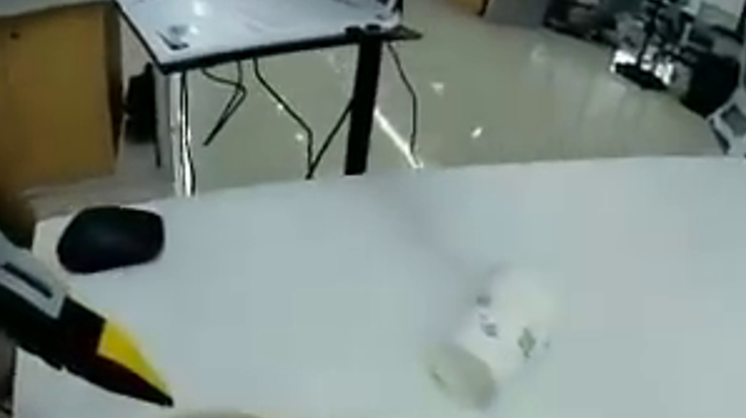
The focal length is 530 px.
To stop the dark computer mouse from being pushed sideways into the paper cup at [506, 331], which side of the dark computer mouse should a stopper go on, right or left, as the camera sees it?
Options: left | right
right
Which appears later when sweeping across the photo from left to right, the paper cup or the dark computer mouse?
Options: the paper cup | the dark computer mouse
the paper cup
